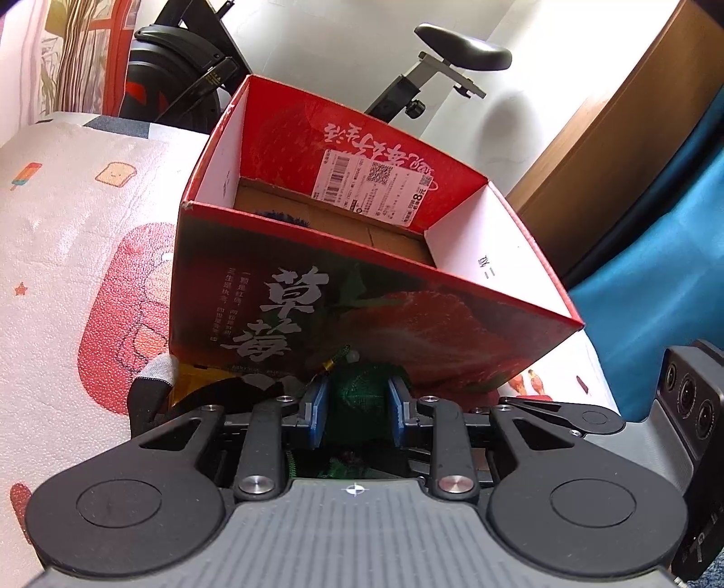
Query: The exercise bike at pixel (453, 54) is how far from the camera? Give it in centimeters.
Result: 59.6 centimeters
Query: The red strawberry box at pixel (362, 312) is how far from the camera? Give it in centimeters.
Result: 17.8 centimeters
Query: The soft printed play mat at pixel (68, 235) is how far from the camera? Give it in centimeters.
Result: 20.0 centimeters
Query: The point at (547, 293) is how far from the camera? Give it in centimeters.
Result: 27.6 centimeters
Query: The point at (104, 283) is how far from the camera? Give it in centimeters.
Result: 19.9 centimeters
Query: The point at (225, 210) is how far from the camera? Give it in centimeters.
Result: 11.8 centimeters
